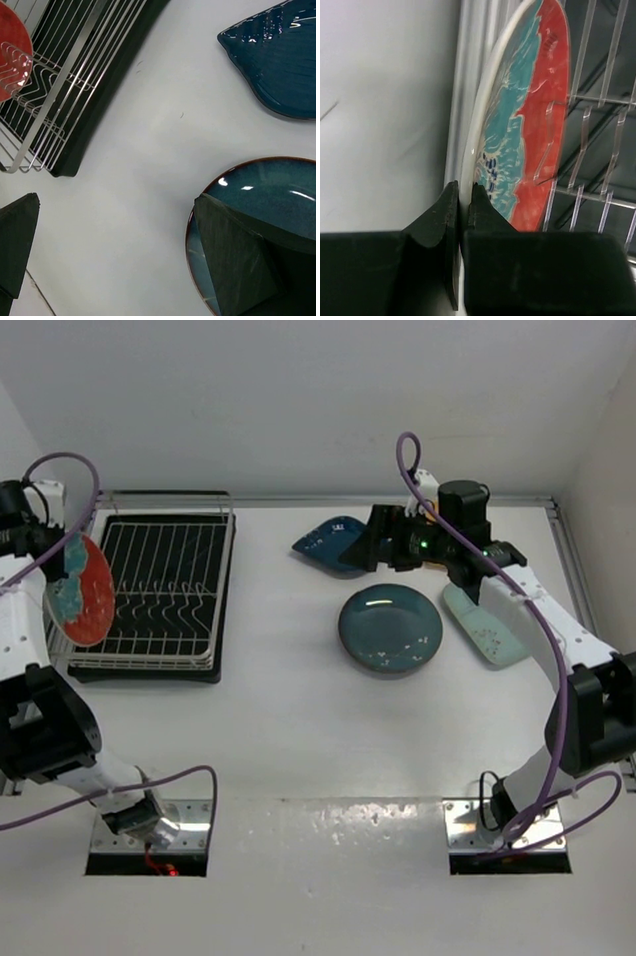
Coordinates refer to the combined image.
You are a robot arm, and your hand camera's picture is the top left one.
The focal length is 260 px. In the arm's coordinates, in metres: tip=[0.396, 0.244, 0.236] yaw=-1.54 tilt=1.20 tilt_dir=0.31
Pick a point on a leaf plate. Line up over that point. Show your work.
Leaf plate: at (284, 62)
Where the gripper would land: (224, 214)
Error right in the picture ~ 0.098 m
Error up in the picture ~ 0.181 m
Picture right, in the arm's axes = (cos(yaw), sin(yaw)) = (cos(-1.54), sin(-1.54)) = (0.031, -1.000)
Picture up, in the arm's axes = (-sin(yaw), cos(yaw)) = (1.000, 0.031)
Move = error right * picture right + error up * picture up = 0.098 * (0.031, -1.000) + 0.181 * (1.000, 0.031) = (0.184, -0.092) m
New position = tip + move = (0.396, 0.244) + (0.184, -0.092) = (0.580, 0.152) m
Distance to move = sqrt(0.184**2 + (-0.092)**2) = 0.206 m
Already lined up (within 0.02 m)? 0.206 >= 0.02, so no
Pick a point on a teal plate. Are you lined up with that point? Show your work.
Teal plate: at (265, 197)
Where the gripper would land: (224, 214)
Error right in the picture ~ 0.054 m
Error up in the picture ~ 0.017 m
Picture right, in the arm's axes = (cos(yaw), sin(yaw)) = (cos(-1.54), sin(-1.54)) = (0.031, -1.000)
Picture up, in the arm's axes = (-sin(yaw), cos(yaw)) = (1.000, 0.031)
Move = error right * picture right + error up * picture up = 0.054 * (0.031, -1.000) + 0.017 * (1.000, 0.031) = (0.019, -0.053) m
New position = tip + move = (0.396, 0.244) + (0.019, -0.053) = (0.415, 0.191) m
Distance to move = sqrt(0.019**2 + (-0.053)**2) = 0.056 m
Lined up (within 0.02 m)? 0.056 >= 0.02, so no
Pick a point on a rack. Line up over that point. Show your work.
Rack: at (78, 72)
Where the gripper would land: (224, 214)
Error right in the picture ~ -0.197 m
Error up in the picture ~ 0.245 m
Picture right, in the arm's axes = (cos(yaw), sin(yaw)) = (cos(-1.54), sin(-1.54)) = (0.031, -1.000)
Picture up, in the arm's axes = (-sin(yaw), cos(yaw)) = (1.000, 0.031)
Move = error right * picture right + error up * picture up = -0.197 * (0.031, -1.000) + 0.245 * (1.000, 0.031) = (0.239, 0.205) m
New position = tip + move = (0.396, 0.244) + (0.239, 0.205) = (0.635, 0.449) m
Distance to move = sqrt(0.239**2 + 0.205**2) = 0.315 m
Already lined up (within 0.02 m)? 0.315 >= 0.02, so no
